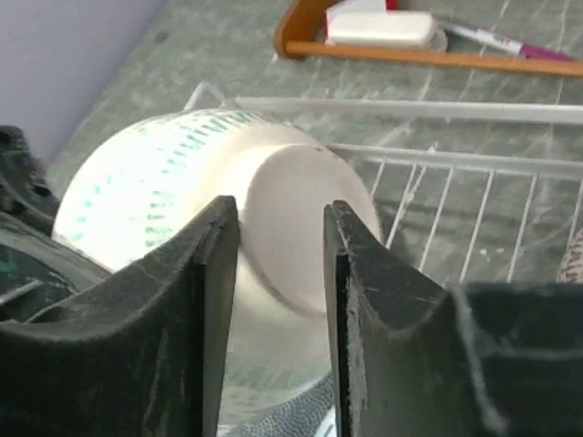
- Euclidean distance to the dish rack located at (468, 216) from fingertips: 27 centimeters
